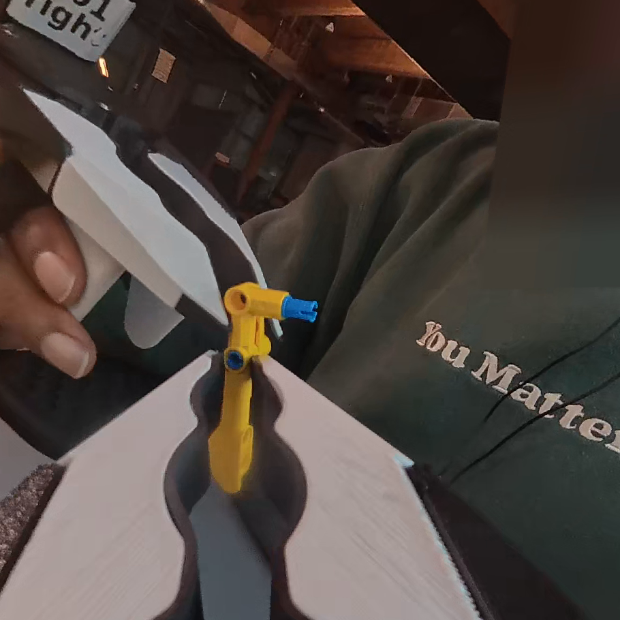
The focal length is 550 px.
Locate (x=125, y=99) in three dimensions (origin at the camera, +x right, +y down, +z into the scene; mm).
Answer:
(-79, -83, 241)

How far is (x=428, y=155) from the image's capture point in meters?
0.407

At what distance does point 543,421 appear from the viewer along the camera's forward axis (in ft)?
0.871

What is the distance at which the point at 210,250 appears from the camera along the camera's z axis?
0.182 metres

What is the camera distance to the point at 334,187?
1.406ft

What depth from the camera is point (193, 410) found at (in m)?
0.107

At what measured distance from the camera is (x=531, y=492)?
9.90 inches

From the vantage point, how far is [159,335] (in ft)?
0.661

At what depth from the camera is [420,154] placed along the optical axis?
16.30 inches

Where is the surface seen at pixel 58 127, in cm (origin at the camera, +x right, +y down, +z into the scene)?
(-7.3, -5.0, 16.2)

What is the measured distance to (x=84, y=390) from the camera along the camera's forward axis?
0.363m
